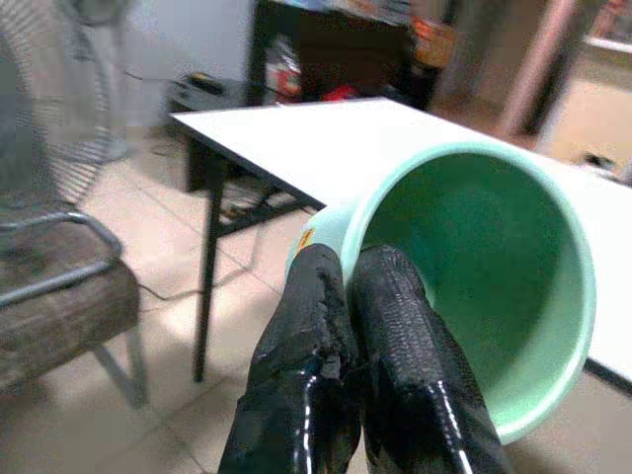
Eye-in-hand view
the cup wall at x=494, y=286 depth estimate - 4.9 inches
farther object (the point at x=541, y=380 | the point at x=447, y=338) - The point at x=541, y=380
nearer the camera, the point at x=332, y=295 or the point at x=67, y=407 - The point at x=332, y=295
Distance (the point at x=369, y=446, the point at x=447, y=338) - 0.9 inches
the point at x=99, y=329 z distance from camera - 25.0 inches
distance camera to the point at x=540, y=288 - 4.3 inches
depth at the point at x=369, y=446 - 2.6 inches
